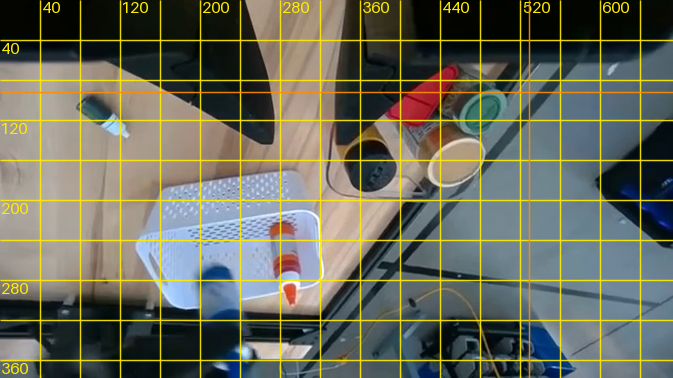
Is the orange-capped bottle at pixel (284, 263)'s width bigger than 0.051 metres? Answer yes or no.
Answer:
no
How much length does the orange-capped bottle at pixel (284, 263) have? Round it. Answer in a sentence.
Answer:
At its longest, the orange-capped bottle at pixel (284, 263) measures roughly 0.11 metres.
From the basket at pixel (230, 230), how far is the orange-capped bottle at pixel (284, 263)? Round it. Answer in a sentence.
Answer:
A straight line from the basket at pixel (230, 230) to the orange-capped bottle at pixel (284, 263) would be 0.10 metres long.
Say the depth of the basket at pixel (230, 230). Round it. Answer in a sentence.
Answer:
From where the picture was taken, the basket at pixel (230, 230) is about 0.47 metres away.
